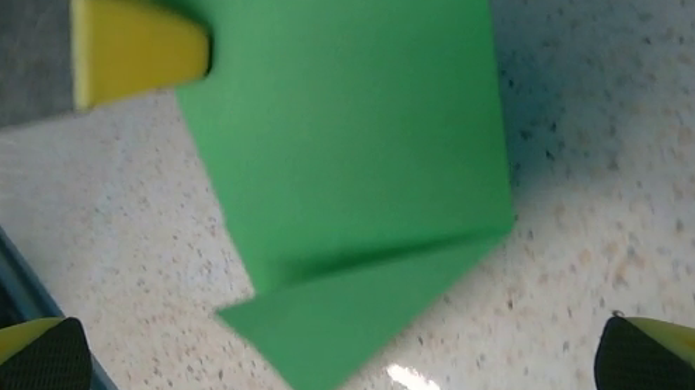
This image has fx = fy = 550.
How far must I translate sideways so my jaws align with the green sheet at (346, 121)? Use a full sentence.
To be in line with the green sheet at (346, 121), the fingertips should slide 0.2 cm right.
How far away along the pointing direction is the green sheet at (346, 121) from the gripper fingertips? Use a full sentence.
To be level with the green sheet at (346, 121), the gripper must still advance 7.9 cm.
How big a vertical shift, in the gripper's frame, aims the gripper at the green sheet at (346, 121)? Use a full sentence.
The vertical component of the green sheet at (346, 121)'s offset from the gripper axis, in the wrist image, is 0.6 cm up.
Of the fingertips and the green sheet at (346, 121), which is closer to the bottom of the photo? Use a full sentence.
The fingertips are nearer the bottom of the photo than the green sheet at (346, 121).
